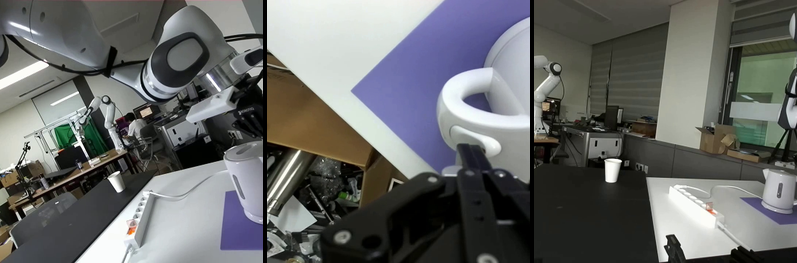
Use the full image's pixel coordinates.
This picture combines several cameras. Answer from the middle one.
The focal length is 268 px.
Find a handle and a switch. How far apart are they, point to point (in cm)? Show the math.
Handle: at (450, 97), depth ≈ 21.3 cm
Switch: at (478, 139), depth ≈ 17.8 cm
Gap across the image ≈ 3.6 cm
Depth gap = 21.3 − 17.8 = 3.5 cm
Straight-line distance = √(gap across the image² + depth gap²) = √(3.6² + 3.5²) = 5.0 cm
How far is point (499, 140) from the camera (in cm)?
17.6
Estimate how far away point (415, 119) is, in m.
0.371
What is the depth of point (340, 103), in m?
0.369
